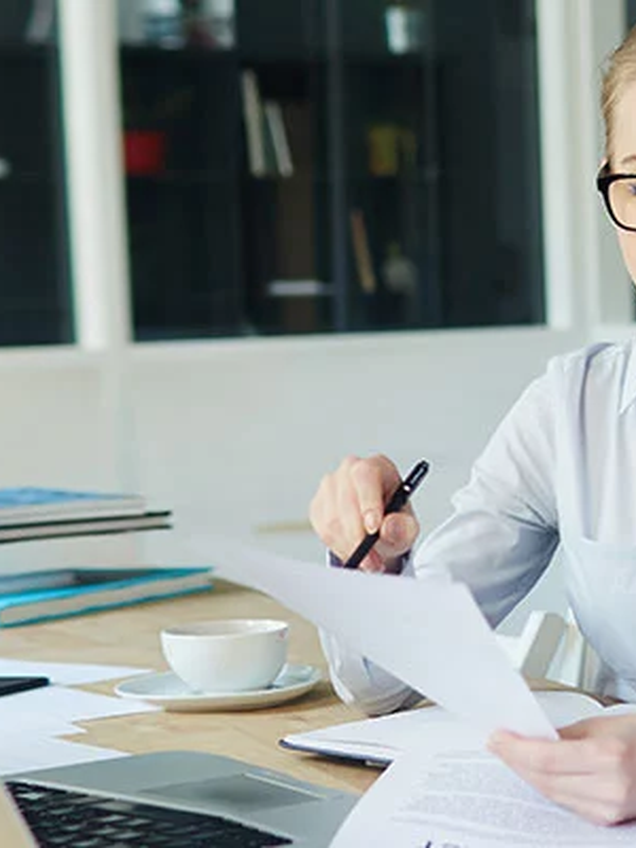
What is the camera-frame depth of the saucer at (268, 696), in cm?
169.4
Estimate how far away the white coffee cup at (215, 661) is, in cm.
167.0
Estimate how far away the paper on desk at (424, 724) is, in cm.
147.5
